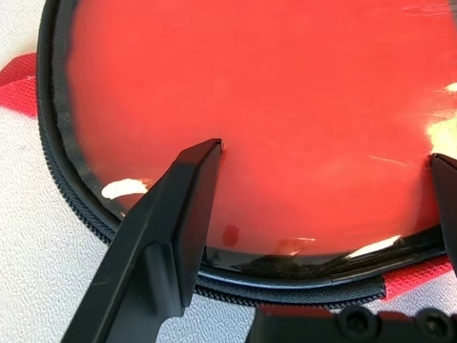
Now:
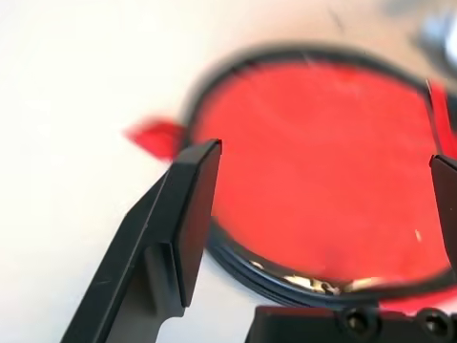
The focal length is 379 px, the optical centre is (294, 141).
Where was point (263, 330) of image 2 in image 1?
on the gripper
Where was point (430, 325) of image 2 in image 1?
on the gripper
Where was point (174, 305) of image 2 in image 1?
on the gripper
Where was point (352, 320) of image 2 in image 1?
on the gripper
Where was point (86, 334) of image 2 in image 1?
on the gripper
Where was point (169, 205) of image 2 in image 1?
on the gripper
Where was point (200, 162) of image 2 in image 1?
on the gripper
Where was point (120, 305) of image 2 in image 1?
on the gripper
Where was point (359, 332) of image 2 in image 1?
on the gripper
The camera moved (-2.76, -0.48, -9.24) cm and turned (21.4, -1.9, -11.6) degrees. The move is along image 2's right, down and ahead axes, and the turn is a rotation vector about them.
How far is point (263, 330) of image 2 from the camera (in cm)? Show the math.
In image 1: it moves with the camera, so can't triangulate
Depth by eye ≈ 5.8 cm
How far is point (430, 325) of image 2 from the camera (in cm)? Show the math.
In image 1: it moves with the camera, so can't triangulate
Depth by eye ≈ 6.1 cm
